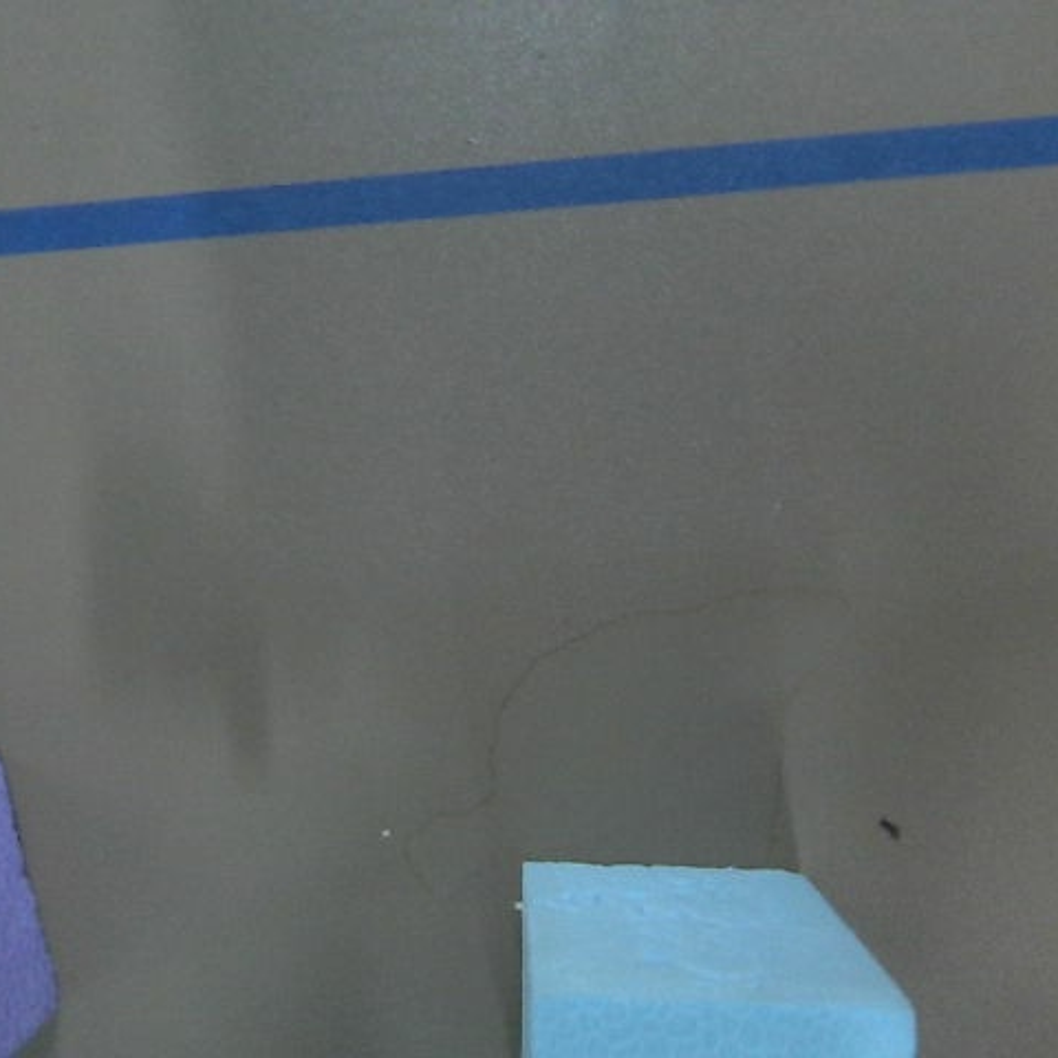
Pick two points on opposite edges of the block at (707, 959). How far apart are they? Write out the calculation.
Physical size: about 5.7 cm
Endpoints: (525, 959), (873, 959)
Apparent size = 873 - 525 = 348 px
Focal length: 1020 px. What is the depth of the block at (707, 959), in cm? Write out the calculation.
Depth = focal length * physical size / apparent size = 1020 * 5.7 / 348 = 16.7 cm
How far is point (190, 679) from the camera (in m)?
0.225
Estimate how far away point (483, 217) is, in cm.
21.7
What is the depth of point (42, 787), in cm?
22.9
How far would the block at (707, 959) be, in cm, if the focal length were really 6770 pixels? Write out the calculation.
Depth = focal length * physical size / apparent size = 6770 * 5.7 / 348 = 110.9 cm
